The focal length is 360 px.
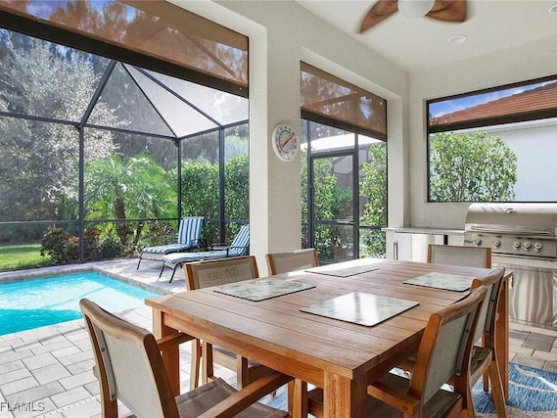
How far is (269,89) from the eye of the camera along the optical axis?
3.05m

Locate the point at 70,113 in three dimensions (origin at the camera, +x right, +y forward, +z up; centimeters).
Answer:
(-456, 801, 211)

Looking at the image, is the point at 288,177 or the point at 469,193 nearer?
the point at 288,177

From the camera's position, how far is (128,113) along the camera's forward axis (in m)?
7.75

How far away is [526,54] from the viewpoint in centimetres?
392

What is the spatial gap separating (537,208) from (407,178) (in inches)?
66.6

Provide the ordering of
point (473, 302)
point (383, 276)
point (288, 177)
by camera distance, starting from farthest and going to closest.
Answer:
point (288, 177), point (383, 276), point (473, 302)

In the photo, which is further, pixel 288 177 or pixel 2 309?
pixel 2 309

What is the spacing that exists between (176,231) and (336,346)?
26.5 feet

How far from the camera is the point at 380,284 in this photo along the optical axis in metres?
1.87

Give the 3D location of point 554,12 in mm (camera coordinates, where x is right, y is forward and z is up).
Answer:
(2588, 3265, 1843)

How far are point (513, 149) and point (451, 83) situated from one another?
1.12 meters

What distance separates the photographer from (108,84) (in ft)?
23.0

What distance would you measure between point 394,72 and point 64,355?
4.73 meters

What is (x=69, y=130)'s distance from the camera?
8.07 metres

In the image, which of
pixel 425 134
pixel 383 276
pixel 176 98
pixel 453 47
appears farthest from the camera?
pixel 176 98

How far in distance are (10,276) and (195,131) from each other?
442 centimetres

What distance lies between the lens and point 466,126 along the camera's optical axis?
4.53 meters

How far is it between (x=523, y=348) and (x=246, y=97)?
3246mm

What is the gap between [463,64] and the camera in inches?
174

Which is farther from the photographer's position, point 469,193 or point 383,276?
point 469,193

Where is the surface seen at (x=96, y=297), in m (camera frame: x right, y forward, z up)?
(-2.81, 5.61, -1.36)

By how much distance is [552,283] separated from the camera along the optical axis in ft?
10.9
